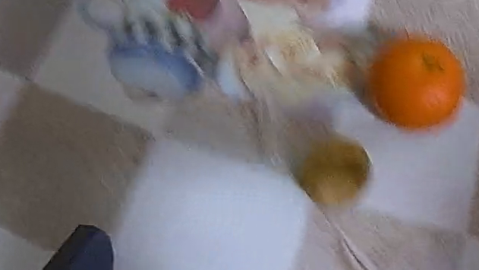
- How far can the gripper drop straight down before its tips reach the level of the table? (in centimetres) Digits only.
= 4
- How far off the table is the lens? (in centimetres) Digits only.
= 18
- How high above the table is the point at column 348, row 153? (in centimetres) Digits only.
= 2
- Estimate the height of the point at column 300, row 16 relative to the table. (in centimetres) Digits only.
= 0
